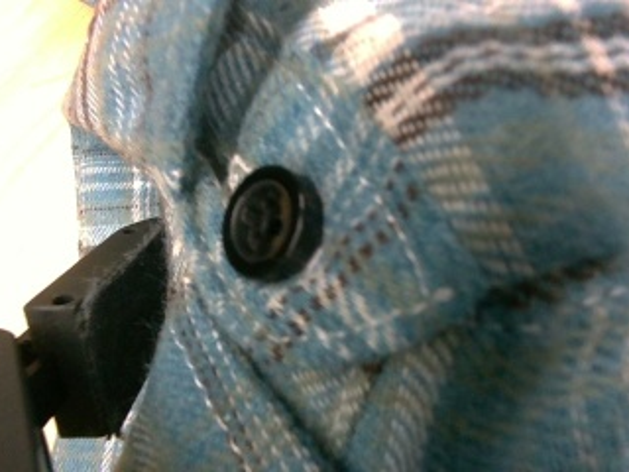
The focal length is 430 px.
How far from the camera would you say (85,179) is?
0.148m

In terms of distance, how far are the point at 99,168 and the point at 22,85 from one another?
5.7 cm

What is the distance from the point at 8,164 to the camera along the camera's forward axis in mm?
159

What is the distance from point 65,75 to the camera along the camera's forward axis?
0.537 ft

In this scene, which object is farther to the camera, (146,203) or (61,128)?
(61,128)

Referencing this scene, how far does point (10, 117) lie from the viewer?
16.2cm

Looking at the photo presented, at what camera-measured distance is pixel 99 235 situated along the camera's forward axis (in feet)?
0.471

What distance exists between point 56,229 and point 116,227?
0.092ft

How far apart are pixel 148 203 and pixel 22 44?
0.311 feet

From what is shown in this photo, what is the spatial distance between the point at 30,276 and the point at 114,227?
0.038 metres

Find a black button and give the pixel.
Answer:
(274, 221)

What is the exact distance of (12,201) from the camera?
155 millimetres

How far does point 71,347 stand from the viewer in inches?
2.80

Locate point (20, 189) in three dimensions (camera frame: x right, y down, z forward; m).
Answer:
(-0.107, -0.017, 0.156)

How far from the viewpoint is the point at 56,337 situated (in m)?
0.071

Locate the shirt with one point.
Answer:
(498, 177)

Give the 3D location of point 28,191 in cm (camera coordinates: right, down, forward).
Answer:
(-10.4, -1.6, 15.6)
